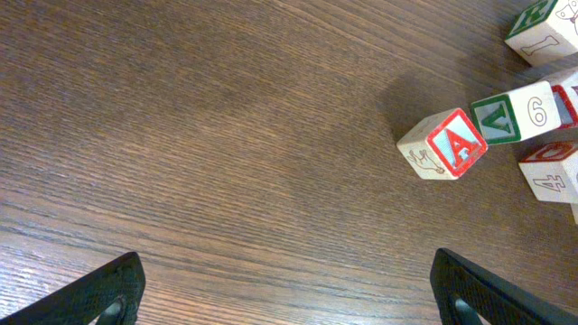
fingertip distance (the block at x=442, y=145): 115 millimeters.
